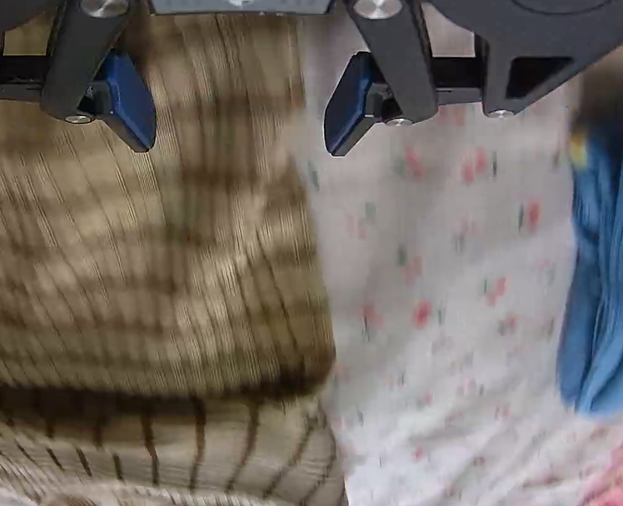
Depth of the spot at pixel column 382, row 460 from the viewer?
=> 31.3 cm.
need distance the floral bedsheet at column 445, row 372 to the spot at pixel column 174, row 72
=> 21.0 cm.
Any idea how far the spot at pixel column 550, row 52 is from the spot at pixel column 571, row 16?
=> 1.0 cm.
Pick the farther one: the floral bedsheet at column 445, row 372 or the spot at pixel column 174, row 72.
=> The floral bedsheet at column 445, row 372.
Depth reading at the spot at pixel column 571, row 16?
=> 5.8 cm.
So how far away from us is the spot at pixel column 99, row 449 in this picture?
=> 24.3 cm.
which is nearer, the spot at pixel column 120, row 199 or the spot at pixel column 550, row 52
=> The spot at pixel column 550, row 52.
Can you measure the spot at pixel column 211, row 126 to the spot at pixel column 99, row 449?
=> 20.5 cm.
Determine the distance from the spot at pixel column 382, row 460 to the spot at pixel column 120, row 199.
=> 25.6 cm.
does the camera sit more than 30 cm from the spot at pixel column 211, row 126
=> No.
